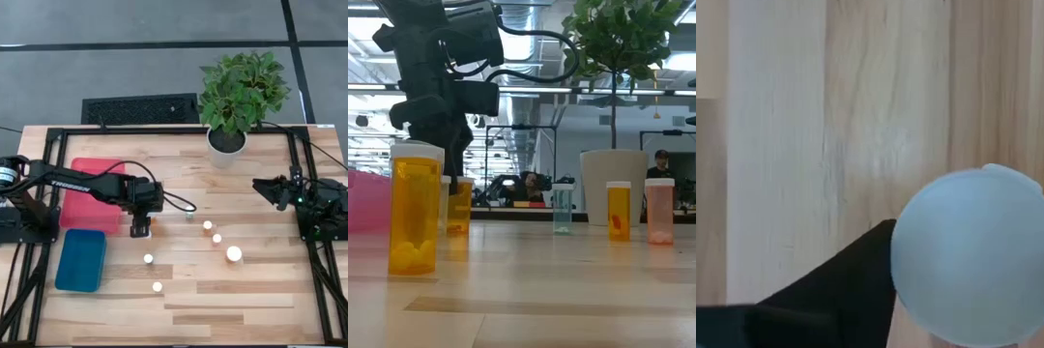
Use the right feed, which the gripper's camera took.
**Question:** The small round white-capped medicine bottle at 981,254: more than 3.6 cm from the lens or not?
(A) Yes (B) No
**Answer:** (A) Yes

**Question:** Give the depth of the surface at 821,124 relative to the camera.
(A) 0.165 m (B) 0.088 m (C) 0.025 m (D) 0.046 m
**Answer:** (A) 0.165 m

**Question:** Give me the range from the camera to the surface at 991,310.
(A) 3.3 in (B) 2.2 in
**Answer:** (A) 3.3 in

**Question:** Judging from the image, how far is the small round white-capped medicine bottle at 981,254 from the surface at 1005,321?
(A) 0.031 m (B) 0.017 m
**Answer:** (B) 0.017 m

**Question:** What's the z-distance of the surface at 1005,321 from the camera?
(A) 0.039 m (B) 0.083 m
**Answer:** (B) 0.083 m

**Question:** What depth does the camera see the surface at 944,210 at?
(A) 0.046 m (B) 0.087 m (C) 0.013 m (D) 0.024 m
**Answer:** (B) 0.087 m

